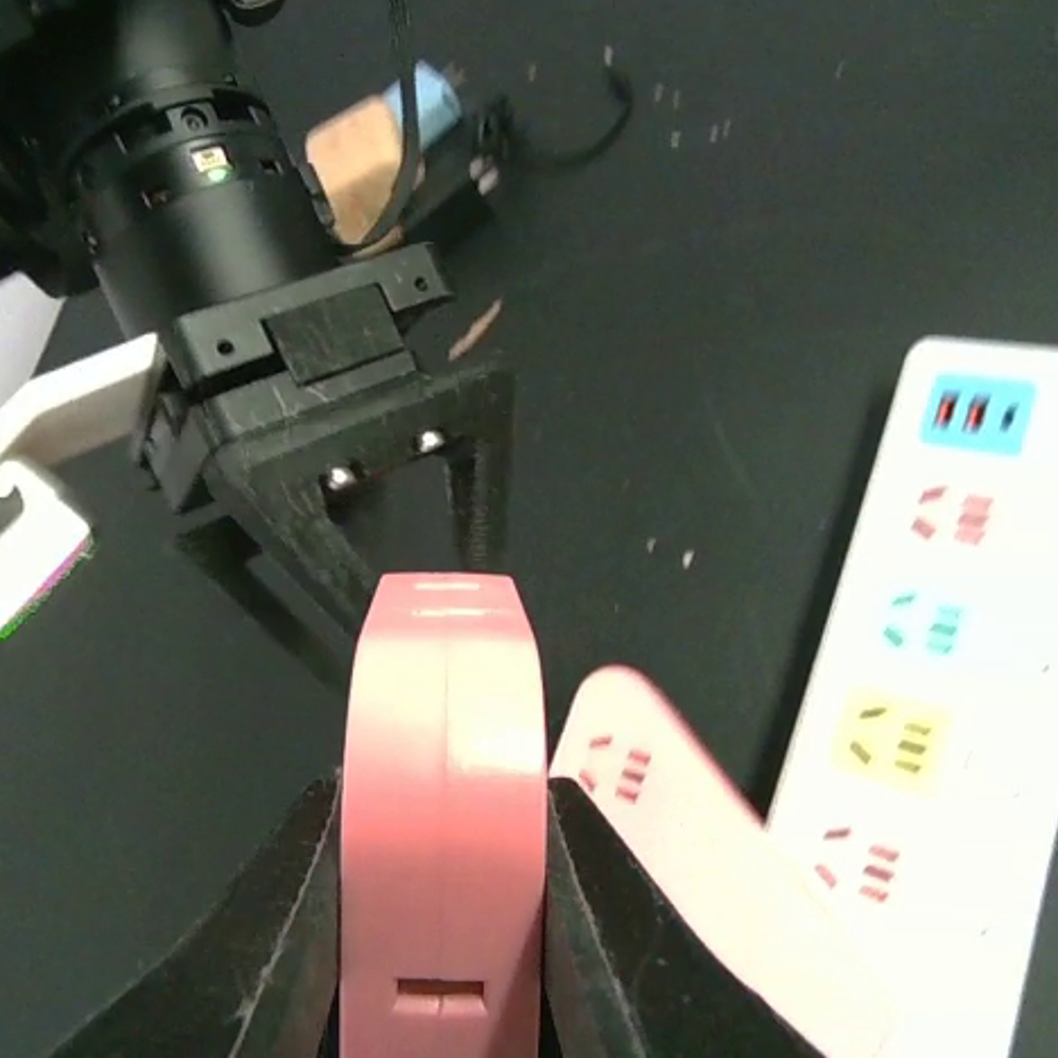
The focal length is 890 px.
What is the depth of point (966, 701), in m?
0.286
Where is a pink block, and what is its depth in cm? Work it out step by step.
Pixel: (441, 928)
Edge pixels: (342, 815), (545, 817)
Span in pixels = √((545 − 342)² + (817 − 815)²) = 203 px
Actual span ≈ 1.6 cm
Depth = focal length × actual span / span in pixels = 890 × 1.6 / 203 = 7.0 cm
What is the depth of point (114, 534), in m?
0.543
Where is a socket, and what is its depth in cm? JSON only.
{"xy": [980, 414], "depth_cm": 32.1}
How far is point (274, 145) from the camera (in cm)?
21.2
